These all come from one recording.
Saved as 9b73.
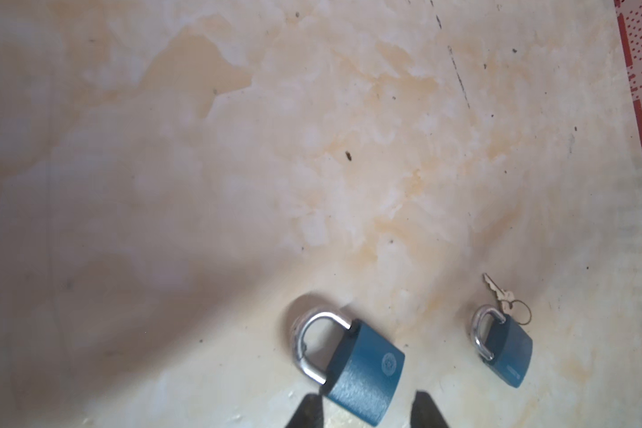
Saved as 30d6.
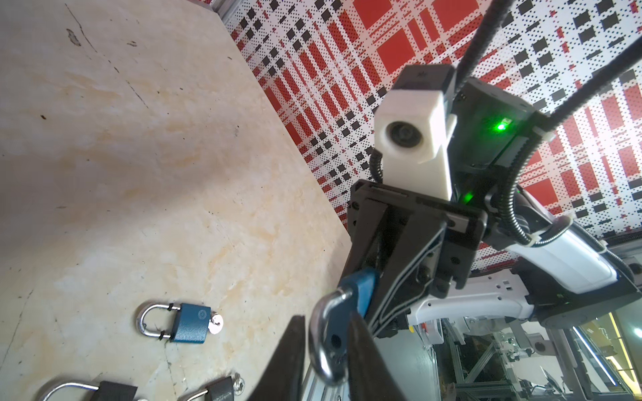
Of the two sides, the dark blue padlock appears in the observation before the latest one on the right.
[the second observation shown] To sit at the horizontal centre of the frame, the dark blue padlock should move right.
